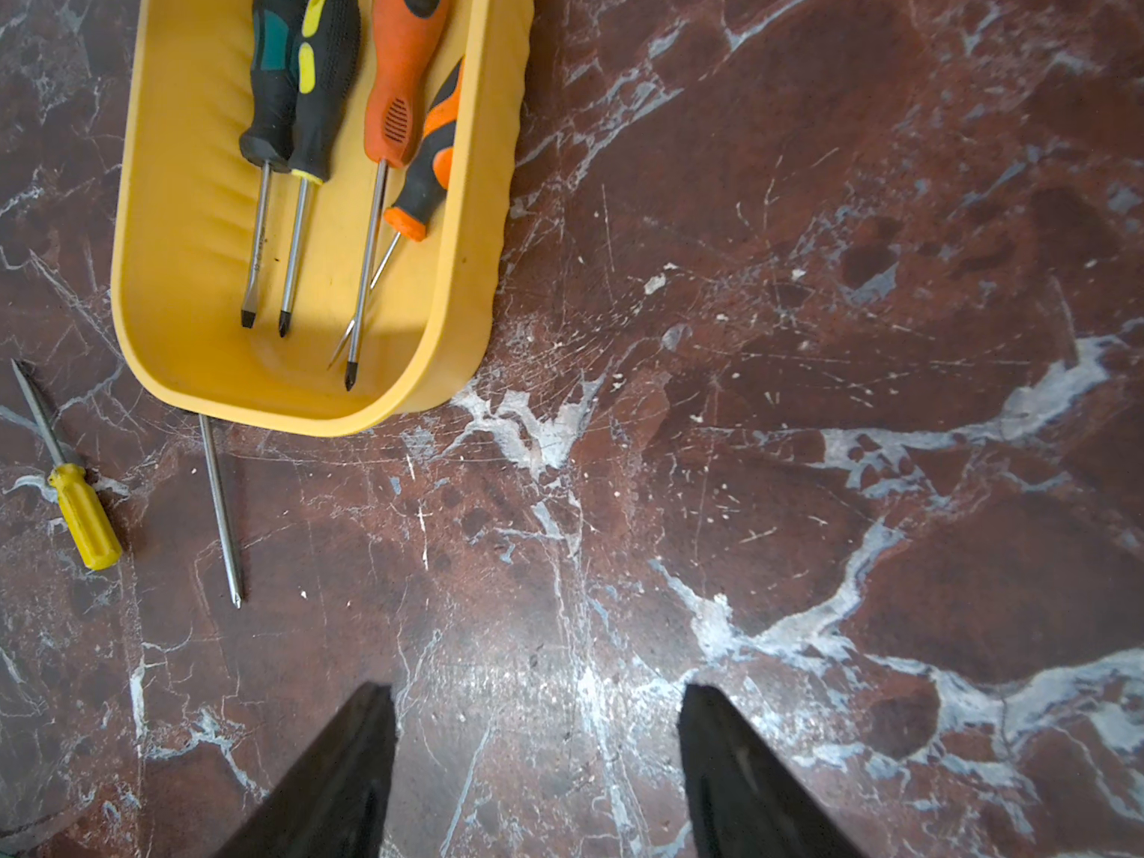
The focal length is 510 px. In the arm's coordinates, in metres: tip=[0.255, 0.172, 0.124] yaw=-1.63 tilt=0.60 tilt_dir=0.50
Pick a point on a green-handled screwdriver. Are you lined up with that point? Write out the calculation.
Green-handled screwdriver: pixel (273, 5)
Going straight down, the gripper lands at: (635, 560)
Error right in the image ~ -0.161 m
Error up in the image ~ 0.234 m
Image right, in the arm's axes = (cos(yaw), sin(yaw)) = (cos(-1.63), sin(-1.63)) = (-0.059, -0.998)
Image up, in the arm's axes = (-sin(yaw), cos(yaw)) = (0.998, -0.059)
Move = error right * image right + error up * image up = -0.161 * (-0.059, -0.998) + 0.234 * (0.998, -0.059) = (0.243, 0.147) m
New position = tip + move = (0.255, 0.172) + (0.243, 0.147) = (0.498, 0.319) m
Length of the move = sqrt(0.243**2 + 0.147**2) = 0.284 m
Lined up (within 0.02 m)? 0.284 >= 0.02, so no
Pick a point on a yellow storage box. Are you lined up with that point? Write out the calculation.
Yellow storage box: pixel (423, 358)
Going straight down, the gripper lands at: (635, 560)
Error right in the image ~ -0.059 m
Error up in the image ~ 0.071 m
Image right, in the arm's axes = (cos(yaw), sin(yaw)) = (cos(-1.63), sin(-1.63)) = (-0.059, -0.998)
Image up, in the arm's axes = (-sin(yaw), cos(yaw)) = (0.998, -0.059)
Move = error right * image right + error up * image up = -0.059 * (-0.059, -0.998) + 0.071 * (0.998, -0.059) = (0.074, 0.055) m
New position = tip + move = (0.255, 0.172) + (0.074, 0.055) = (0.329, 0.227) m
Length of the move = sqrt(0.074**2 + 0.055**2) = 0.092 m
Lined up (within 0.02 m)? 0.092 >= 0.02, so no
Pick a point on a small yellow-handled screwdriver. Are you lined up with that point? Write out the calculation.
Small yellow-handled screwdriver: pixel (83, 514)
Going straight down, the gripper lands at: (635, 560)
Error right in the image ~ -0.320 m
Error up in the image ~ 0.002 m
Image right, in the arm's axes = (cos(yaw), sin(yaw)) = (cos(-1.63), sin(-1.63)) = (-0.059, -0.998)
Image up, in the arm's axes = (-sin(yaw), cos(yaw)) = (0.998, -0.059)
Move = error right * image right + error up * image up = -0.320 * (-0.059, -0.998) + 0.002 * (0.998, -0.059) = (0.021, 0.319) m
New position = tip + move = (0.255, 0.172) + (0.021, 0.319) = (0.276, 0.491) m
Length of the move = sqrt(0.021**2 + 0.319**2) = 0.320 m
Lined up (within 0.02 m)? 0.320 >= 0.02, so no
